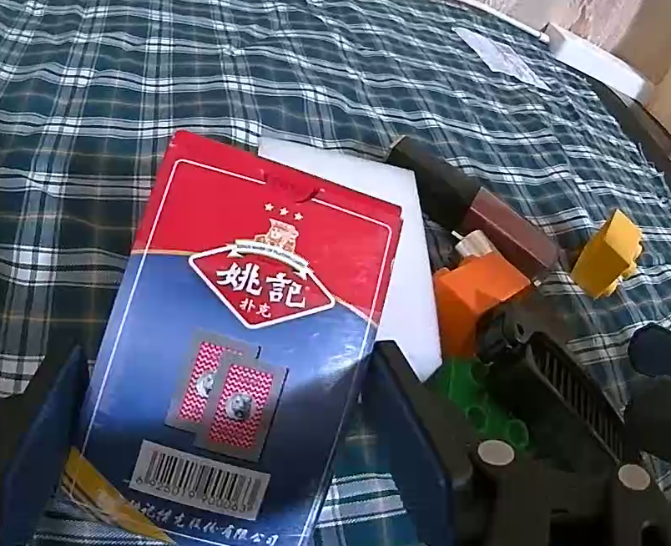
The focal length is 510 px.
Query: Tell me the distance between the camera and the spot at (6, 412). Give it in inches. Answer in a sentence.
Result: Looking through the camera, the spot at (6, 412) is about 3.0 inches away.
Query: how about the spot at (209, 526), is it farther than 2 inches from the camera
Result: Yes.
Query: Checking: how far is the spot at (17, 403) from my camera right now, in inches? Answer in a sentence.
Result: The camera is separated from the spot at (17, 403) by 3.1 inches.
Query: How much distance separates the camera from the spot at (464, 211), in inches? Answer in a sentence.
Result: The z-distance from the camera to the spot at (464, 211) is 8.5 inches.
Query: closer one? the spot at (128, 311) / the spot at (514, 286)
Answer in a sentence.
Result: Of the spot at (128, 311) and the spot at (514, 286), the camera is closer to the spot at (128, 311).
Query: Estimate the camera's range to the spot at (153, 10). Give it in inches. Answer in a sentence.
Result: In camera coordinates, the spot at (153, 10) has a depth of 10.2 inches.
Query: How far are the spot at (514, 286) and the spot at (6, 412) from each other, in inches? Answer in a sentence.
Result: The estimated distance from the spot at (6, 412) to the spot at (514, 286) is 5.9 inches.
